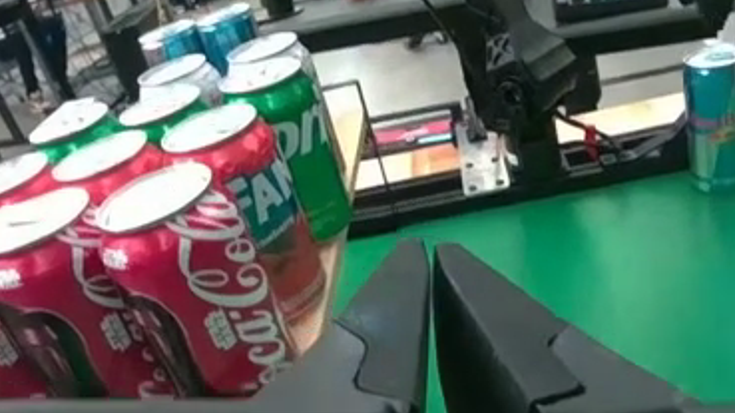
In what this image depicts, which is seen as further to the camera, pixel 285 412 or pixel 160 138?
pixel 160 138

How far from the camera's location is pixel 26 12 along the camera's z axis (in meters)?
3.476

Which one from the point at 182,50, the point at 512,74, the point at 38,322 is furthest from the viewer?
the point at 512,74

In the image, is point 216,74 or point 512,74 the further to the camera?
point 512,74

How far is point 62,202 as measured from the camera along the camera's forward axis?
1.013 ft

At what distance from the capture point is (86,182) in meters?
0.335

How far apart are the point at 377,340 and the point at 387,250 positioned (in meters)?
0.623

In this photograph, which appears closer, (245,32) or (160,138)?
(160,138)

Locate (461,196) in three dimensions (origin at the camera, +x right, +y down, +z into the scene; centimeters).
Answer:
(10.3, -1.2, 70.9)

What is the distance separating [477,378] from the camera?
0.078 meters

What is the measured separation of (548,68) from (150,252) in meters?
0.460

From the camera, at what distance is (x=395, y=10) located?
39.25 inches

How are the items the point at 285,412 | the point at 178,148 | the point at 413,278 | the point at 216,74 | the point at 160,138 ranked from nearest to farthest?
the point at 285,412, the point at 413,278, the point at 178,148, the point at 160,138, the point at 216,74

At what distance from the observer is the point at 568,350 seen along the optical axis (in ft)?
0.226

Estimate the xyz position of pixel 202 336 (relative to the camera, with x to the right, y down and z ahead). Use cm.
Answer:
(-7.3, 5.6, 28.8)

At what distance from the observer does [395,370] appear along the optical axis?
0.065 metres

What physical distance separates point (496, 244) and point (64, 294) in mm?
442

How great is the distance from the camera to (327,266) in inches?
16.75

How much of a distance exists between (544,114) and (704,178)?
0.529ft

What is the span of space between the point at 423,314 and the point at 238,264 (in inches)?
8.69

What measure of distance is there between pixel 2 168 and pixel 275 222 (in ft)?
0.583

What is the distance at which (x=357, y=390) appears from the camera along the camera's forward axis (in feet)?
0.200

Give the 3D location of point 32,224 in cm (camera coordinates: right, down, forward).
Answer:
(-15.3, 0.8, 29.6)
